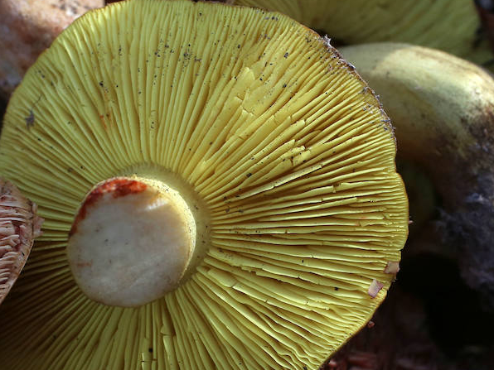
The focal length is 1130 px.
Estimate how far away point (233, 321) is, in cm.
19.4
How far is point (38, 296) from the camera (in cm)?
21.1
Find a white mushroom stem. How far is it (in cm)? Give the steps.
Pixel: (132, 241)
Endpoints: (85, 293), (178, 190)
Apparent size = √((178 - 85)² + (293 - 190)²) = 139 px
Real size ≈ 2.3 cm
Distance from the camera = focal length · real size / apparent size = 1130 · 2.3 / 139 = 18.7 cm
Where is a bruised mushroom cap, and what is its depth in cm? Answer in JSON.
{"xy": [190, 223], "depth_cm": 18.7}
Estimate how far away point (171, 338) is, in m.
0.20
